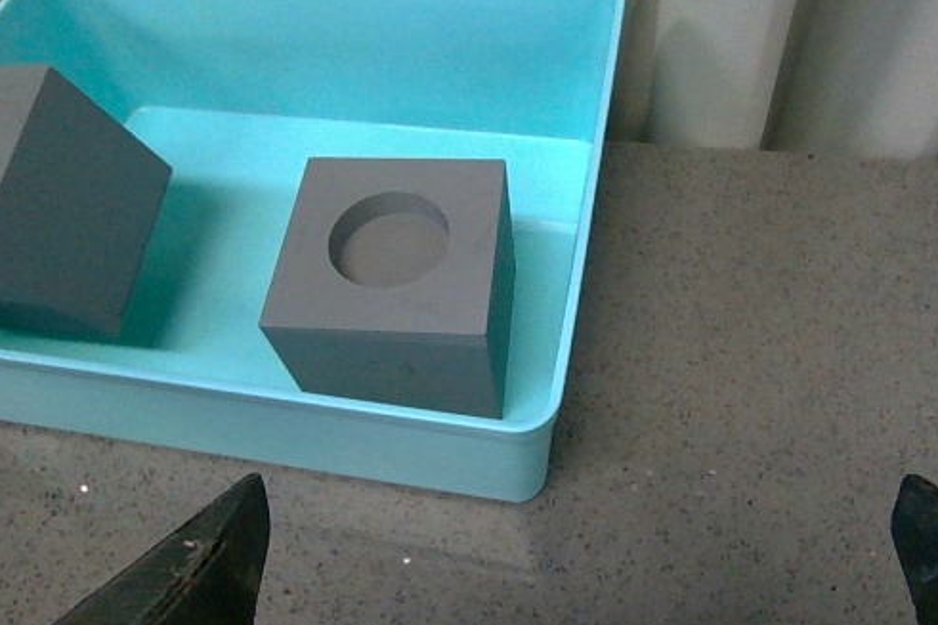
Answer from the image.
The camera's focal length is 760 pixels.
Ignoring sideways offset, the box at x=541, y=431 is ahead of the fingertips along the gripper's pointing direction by 12.1 cm.
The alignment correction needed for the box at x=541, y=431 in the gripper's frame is 0.4 cm to the right and 8.4 cm down.
